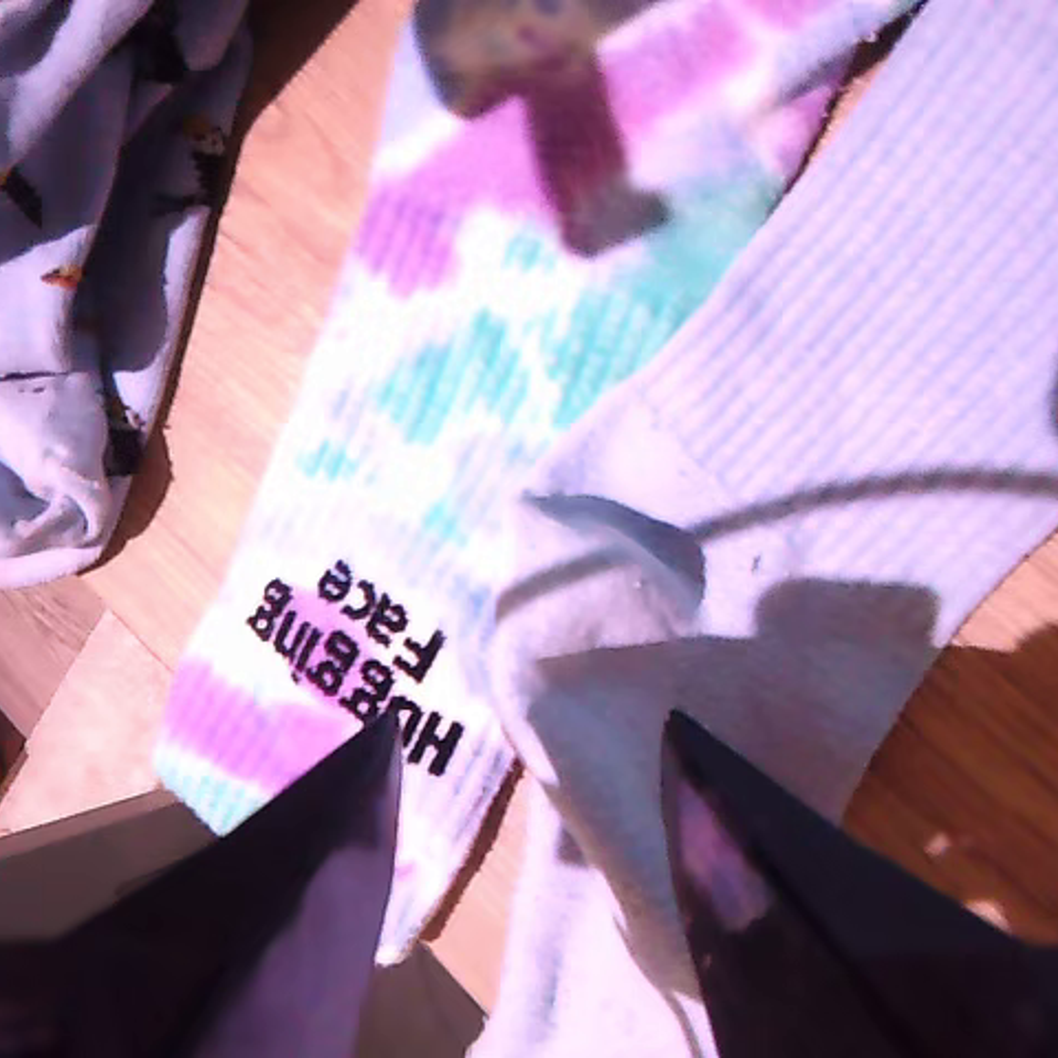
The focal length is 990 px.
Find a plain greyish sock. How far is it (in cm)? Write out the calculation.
Position in the image: (957, 325)
Edge pixels: (638, 375), (957, 622)
Size in pixels = sqrt((957 - 638)**2 + (622 - 375)**2) = 403 px
Actual size ~ 6.8 cm
Depth = focal length * actual size / size in pixels = 990 * 6.8 / 403 = 16.7 cm
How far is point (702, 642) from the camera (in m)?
0.18
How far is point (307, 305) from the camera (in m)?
0.21
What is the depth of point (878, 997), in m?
0.07
